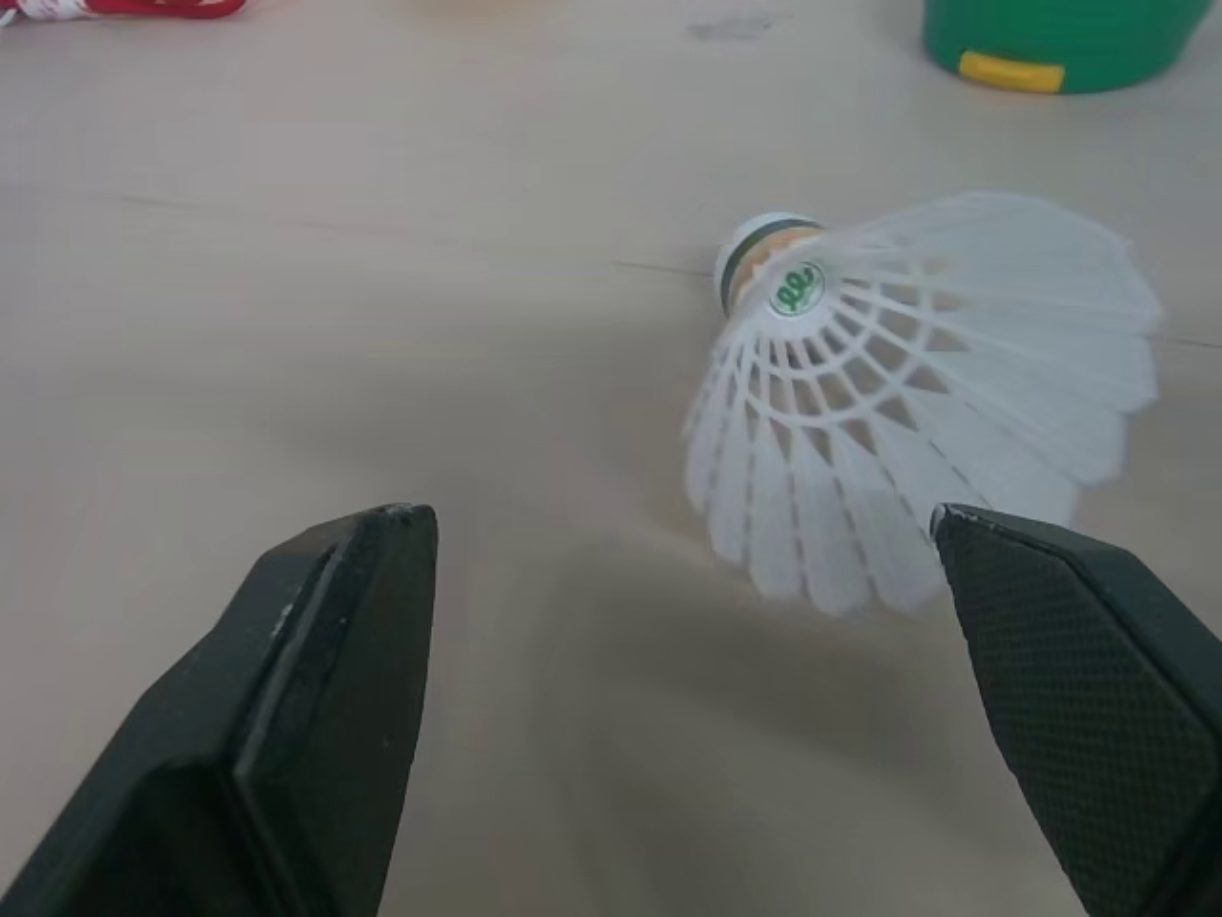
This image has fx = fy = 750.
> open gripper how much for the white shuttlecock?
Approximately 0.084 meters.
